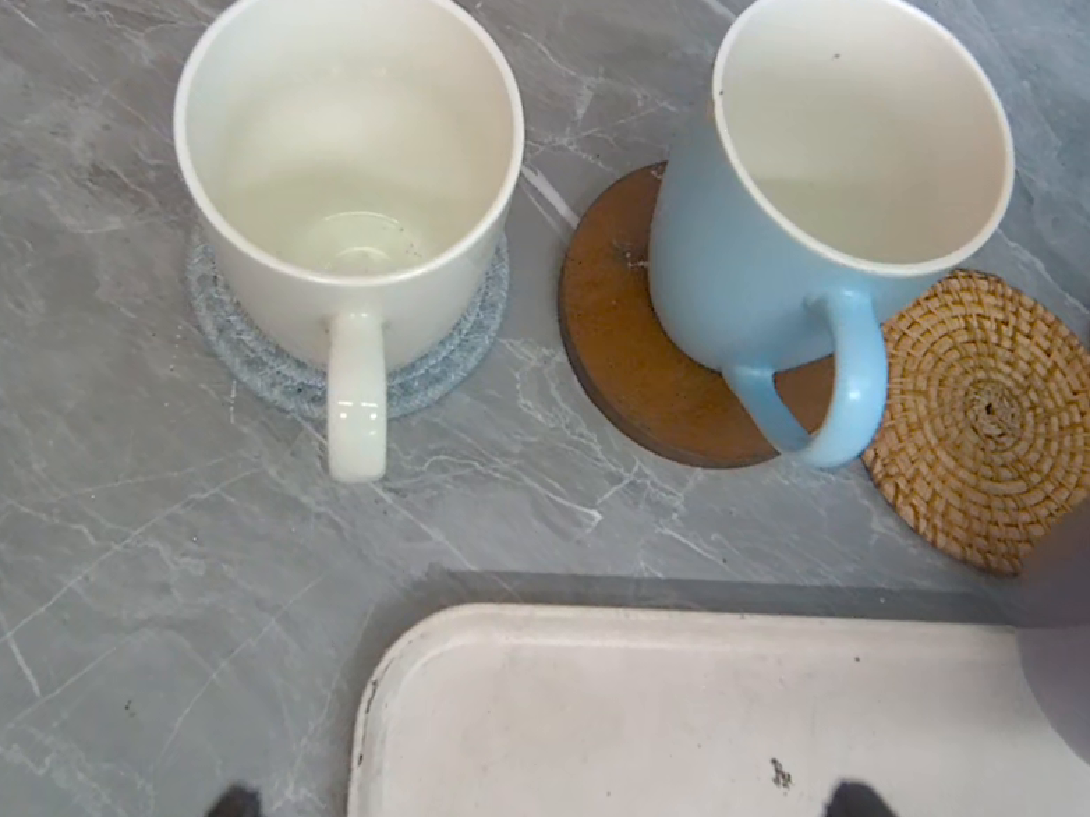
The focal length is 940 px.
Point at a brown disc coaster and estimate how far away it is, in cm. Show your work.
Position in the image: (651, 389)
Endpoints: (592, 206), (696, 466)
Size in the image = sqrt((696 - 592)^2 + (466 - 206)^2) = 280 px
Real size: about 9.4 cm
Distance = focal length * real size / size in the image = 940 * 9.4 / 280 = 31.6 cm
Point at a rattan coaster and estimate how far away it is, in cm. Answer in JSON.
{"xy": [995, 448], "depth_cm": 33.8}
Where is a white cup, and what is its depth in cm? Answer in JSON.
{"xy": [346, 99], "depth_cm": 27.2}
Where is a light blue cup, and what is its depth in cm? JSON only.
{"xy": [838, 174], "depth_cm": 30.2}
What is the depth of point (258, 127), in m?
0.260
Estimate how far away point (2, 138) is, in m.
0.325
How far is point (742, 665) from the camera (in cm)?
29.5
